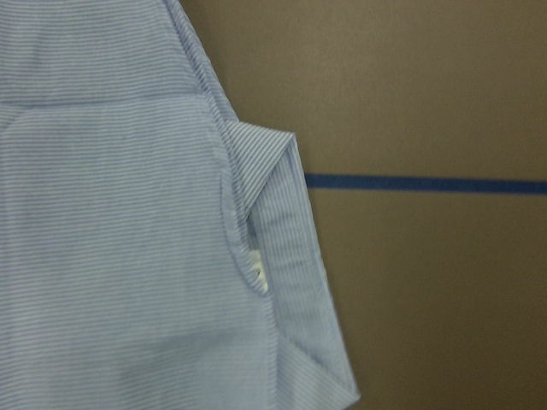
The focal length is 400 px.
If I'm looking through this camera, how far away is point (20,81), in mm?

I'd estimate 240mm.

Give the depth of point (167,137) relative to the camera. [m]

Approximately 0.241m.

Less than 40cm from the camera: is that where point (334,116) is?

yes

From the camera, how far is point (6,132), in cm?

Approximately 23.5cm.

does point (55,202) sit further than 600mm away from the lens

no

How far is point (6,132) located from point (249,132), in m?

They're about 0.145m apart.

